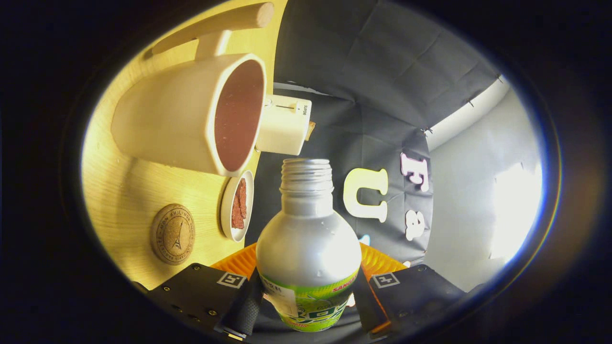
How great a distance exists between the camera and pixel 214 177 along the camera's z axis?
216mm

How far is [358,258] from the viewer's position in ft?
0.26

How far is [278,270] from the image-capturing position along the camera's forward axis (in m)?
0.07

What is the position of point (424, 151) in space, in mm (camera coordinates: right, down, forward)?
(1047, -284, 1130)

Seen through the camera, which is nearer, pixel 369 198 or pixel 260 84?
pixel 260 84

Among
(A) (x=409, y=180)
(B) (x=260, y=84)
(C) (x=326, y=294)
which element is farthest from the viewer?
(A) (x=409, y=180)

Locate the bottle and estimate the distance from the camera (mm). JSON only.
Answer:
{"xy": [308, 248], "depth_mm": 70}

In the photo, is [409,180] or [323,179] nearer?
[323,179]

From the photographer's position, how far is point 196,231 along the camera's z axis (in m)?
0.16

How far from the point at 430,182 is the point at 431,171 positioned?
12.9 cm

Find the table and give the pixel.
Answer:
[119, 200]

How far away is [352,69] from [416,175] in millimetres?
970

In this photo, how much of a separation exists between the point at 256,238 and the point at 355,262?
2.090 feet

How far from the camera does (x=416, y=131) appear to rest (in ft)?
3.84

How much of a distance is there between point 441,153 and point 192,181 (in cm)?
278.5

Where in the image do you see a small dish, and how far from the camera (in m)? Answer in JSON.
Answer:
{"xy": [236, 206], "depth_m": 0.296}

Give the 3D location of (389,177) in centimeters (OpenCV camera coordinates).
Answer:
(50.1, -1.0, 90.0)

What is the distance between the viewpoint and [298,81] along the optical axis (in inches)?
32.46

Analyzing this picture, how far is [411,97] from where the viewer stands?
2.866ft

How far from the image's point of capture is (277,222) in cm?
8.4

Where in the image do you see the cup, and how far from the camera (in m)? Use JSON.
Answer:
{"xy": [191, 114], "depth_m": 0.032}
